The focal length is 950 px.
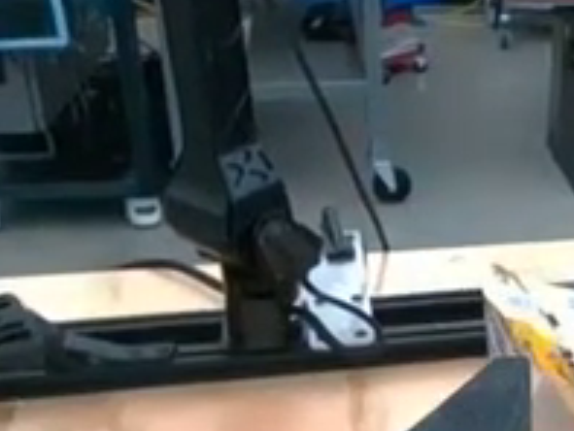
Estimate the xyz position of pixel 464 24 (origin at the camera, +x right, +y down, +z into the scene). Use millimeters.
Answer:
(916, -994, 4840)

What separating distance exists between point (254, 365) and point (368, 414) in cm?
10.1

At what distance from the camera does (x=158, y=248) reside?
2.774 m

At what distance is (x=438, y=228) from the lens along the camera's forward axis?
2.801 m

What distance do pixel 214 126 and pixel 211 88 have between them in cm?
2.6

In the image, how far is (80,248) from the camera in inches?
110.84

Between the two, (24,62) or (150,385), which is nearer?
(150,385)

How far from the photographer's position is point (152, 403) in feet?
2.393

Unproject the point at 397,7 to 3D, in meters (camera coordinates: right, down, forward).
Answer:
(0.450, -0.843, 3.834)

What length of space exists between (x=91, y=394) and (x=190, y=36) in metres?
0.280

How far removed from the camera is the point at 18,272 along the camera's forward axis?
271.8 centimetres

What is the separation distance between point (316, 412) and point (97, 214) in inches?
93.60

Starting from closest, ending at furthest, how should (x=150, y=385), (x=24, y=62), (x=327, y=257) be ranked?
(x=150, y=385) → (x=327, y=257) → (x=24, y=62)

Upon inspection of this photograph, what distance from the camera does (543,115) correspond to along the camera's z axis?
3.618 metres

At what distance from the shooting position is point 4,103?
2867 mm

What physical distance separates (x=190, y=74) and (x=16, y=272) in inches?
85.51

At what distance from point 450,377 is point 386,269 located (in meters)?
0.179

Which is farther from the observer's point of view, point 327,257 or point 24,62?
point 24,62

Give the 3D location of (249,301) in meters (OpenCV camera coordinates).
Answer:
(-0.025, 0.064, 0.733)

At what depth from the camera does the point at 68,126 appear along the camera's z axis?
3.011 metres

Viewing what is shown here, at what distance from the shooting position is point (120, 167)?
9.863ft

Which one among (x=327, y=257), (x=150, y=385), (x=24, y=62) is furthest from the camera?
(x=24, y=62)
